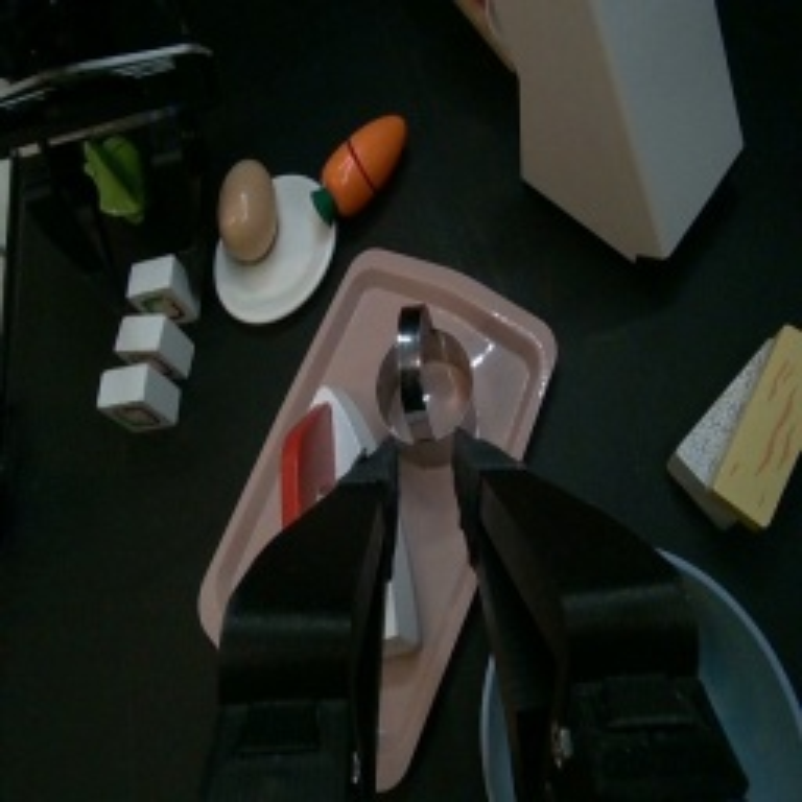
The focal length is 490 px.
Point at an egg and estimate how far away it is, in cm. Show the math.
Location: (245, 208)
Edges: (217, 213), (277, 213)
Size in pixels = 277 - 217 = 60 px
Actual size: about 4.8 cm
Depth = focal length * actual size / size in pixels = 490 * 4.8 / 60 = 39.2 cm
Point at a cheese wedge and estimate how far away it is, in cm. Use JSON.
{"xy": [747, 430], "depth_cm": 23.8}
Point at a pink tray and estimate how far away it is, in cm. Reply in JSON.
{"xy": [502, 330], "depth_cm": 31.9}
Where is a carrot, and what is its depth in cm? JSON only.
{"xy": [364, 148], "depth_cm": 38.9}
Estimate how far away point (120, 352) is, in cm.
38.9
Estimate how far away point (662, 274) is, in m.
0.316
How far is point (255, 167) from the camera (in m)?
0.408
